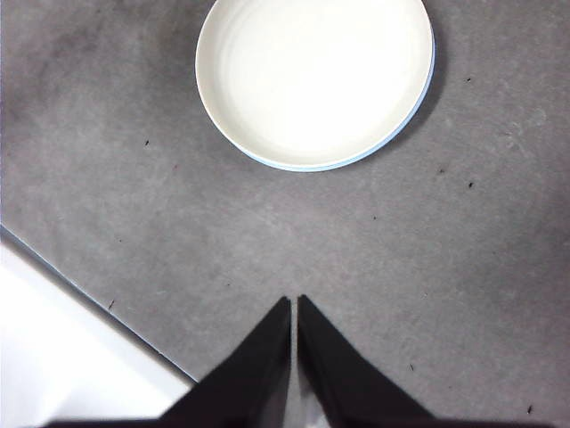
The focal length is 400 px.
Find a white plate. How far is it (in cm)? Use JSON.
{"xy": [313, 79], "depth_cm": 36.5}
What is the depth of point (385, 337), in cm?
30.9
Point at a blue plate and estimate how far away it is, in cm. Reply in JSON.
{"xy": [423, 86], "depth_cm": 31.7}
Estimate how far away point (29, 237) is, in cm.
40.9
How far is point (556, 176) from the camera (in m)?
0.304
